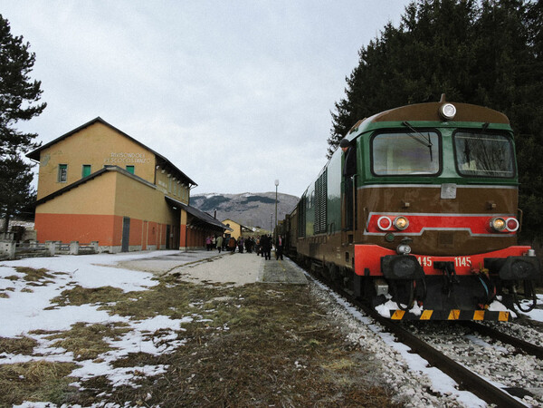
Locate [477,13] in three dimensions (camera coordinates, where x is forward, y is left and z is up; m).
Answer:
(16.23, -9.66, 8.94)

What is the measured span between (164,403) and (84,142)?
3043cm

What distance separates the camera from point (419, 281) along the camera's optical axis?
4.61 meters

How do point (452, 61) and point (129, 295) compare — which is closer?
point (129, 295)

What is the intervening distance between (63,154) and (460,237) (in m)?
31.2

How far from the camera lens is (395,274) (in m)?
4.37

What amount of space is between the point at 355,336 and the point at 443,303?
4.14 feet

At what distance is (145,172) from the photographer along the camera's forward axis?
93.9 feet

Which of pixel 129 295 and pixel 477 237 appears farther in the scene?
pixel 129 295

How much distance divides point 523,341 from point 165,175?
1220 inches

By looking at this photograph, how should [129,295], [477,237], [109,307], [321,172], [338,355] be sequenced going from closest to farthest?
[338,355], [477,237], [109,307], [129,295], [321,172]

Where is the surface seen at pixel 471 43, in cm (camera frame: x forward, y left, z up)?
(1464, -844, 676)

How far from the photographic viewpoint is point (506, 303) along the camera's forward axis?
4680 millimetres

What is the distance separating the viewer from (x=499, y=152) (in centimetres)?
519

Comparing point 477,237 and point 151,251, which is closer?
point 477,237

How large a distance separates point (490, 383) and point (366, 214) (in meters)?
2.49

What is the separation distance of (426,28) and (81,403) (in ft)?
65.9

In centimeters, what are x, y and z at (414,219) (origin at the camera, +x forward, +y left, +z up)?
(483, -200, -22)

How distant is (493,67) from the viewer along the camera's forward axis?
15.0m

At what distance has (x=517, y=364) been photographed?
3.73 m

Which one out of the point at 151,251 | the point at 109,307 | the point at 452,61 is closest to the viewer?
the point at 109,307

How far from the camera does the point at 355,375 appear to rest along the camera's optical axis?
3498 millimetres

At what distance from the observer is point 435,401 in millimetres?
2895
